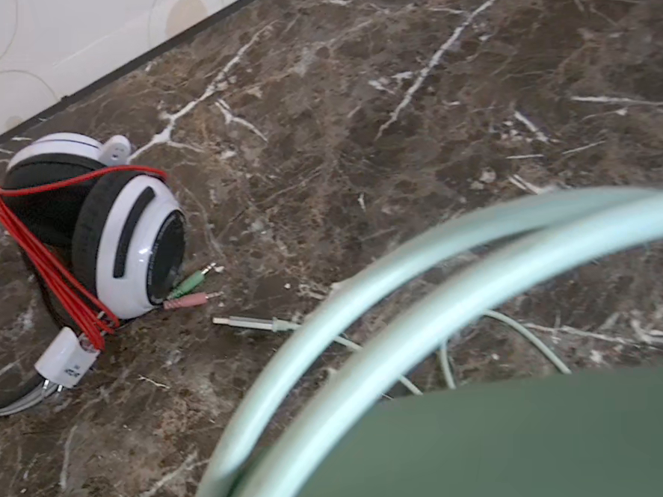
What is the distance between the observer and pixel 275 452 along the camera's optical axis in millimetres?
66

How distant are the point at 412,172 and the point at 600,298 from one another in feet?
0.544

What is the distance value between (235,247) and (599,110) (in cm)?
35.2

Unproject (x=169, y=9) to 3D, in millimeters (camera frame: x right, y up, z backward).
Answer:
(-182, 246, -556)

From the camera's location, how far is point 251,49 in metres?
0.545

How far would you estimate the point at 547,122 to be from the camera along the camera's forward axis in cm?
53.5

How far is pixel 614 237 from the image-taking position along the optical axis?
0.251 ft

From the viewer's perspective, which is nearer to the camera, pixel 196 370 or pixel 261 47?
pixel 196 370

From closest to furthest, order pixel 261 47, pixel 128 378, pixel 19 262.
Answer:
pixel 128 378 < pixel 19 262 < pixel 261 47

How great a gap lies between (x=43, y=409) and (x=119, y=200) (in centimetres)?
15.6

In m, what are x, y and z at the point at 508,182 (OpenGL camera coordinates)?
(0.138, 0.048, -0.491)

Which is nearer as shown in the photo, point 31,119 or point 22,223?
point 22,223

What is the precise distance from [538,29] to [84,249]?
1.658 feet

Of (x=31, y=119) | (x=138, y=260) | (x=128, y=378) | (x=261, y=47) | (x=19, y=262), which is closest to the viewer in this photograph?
(x=138, y=260)

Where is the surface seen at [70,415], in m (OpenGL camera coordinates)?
(-0.186, -0.112, -0.319)

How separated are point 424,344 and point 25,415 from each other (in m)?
0.349

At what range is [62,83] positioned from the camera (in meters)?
0.497

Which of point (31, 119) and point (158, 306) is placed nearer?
point (158, 306)

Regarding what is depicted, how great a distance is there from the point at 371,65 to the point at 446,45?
79 millimetres

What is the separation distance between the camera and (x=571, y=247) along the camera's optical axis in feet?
0.249

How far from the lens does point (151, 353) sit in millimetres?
355

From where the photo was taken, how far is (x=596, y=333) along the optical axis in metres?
0.425

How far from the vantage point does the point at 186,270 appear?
0.397 meters
